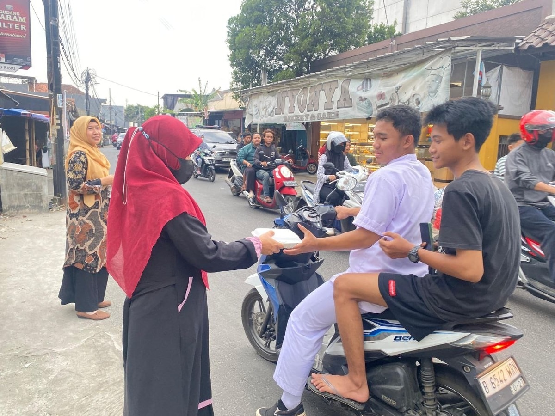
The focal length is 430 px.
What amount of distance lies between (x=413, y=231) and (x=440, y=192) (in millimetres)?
3693

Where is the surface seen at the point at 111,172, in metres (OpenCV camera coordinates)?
(-6.39, -1.38, 16.42)

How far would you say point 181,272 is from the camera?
74.4 inches

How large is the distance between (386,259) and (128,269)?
47.8 inches

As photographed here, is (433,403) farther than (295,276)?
No

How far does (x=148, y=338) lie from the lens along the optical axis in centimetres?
183

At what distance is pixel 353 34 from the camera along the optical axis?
17453mm

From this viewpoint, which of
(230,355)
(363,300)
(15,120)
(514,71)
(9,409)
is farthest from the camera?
(15,120)

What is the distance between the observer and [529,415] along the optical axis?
8.42ft

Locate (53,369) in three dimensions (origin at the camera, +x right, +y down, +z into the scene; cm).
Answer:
(-163, 117, 311)

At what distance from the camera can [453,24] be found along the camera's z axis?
479 inches

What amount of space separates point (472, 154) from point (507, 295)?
0.64 meters

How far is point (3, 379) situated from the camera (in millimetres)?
2951

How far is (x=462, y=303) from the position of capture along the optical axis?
1.83 metres

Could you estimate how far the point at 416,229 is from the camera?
6.98 ft

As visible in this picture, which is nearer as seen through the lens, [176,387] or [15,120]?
[176,387]

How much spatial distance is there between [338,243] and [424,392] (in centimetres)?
81

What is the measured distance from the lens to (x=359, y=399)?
2137mm

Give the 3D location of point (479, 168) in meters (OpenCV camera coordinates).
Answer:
(0.88, -0.17, 1.87)

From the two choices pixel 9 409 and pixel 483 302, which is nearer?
pixel 483 302

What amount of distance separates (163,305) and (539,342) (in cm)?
323

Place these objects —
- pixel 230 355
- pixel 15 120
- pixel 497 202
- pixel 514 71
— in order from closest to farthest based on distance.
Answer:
pixel 497 202, pixel 230 355, pixel 514 71, pixel 15 120

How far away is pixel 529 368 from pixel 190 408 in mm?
2518
